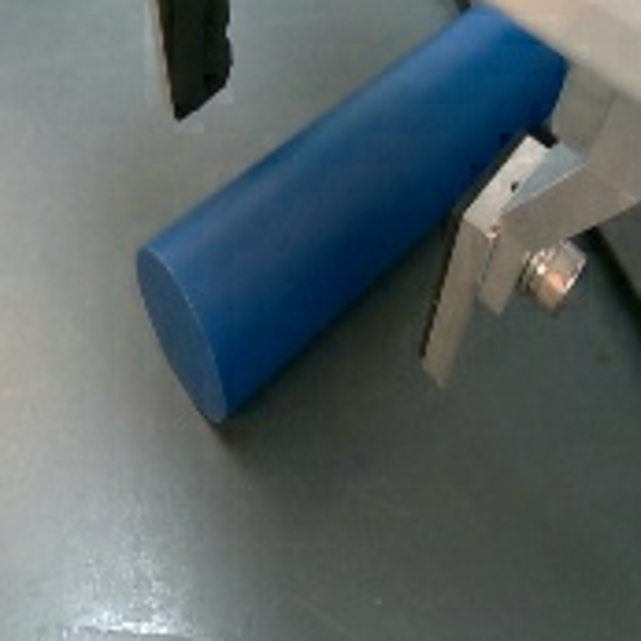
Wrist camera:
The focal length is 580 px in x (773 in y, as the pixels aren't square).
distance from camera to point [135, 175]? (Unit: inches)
7.9
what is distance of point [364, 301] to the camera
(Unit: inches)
7.3
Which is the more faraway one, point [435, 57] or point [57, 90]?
point [57, 90]
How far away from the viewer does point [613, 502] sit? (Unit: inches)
6.5
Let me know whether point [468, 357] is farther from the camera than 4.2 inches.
yep
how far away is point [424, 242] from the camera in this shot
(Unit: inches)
7.9
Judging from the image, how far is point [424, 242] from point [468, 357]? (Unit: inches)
1.4
